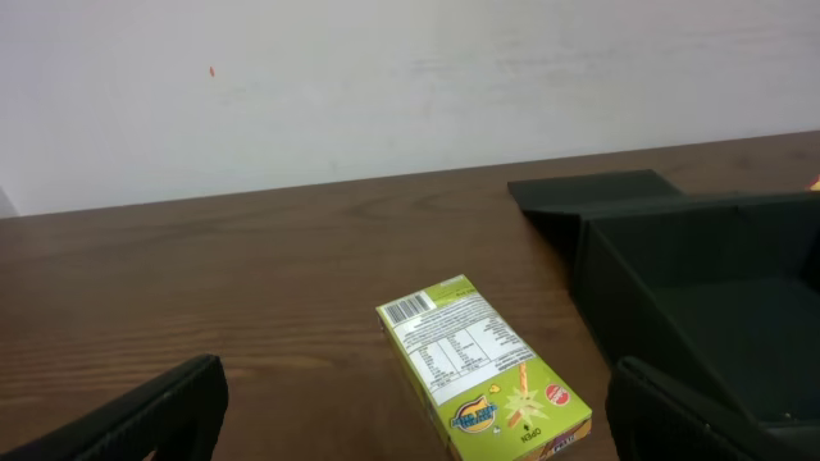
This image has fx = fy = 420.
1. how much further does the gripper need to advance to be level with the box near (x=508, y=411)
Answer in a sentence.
The fingertips would draw even with the box near (x=508, y=411) after a forward move of 10.0 cm.
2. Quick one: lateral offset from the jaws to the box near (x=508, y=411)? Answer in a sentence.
Compared with the fingertips, the box near (x=508, y=411) sits off to the side by 5.5 cm right.
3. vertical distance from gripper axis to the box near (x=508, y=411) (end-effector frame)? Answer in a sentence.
Viewed through the wrist-mounted camera, the box near (x=508, y=411) is displaced vertically from the gripper's boresight by 12.9 cm down.
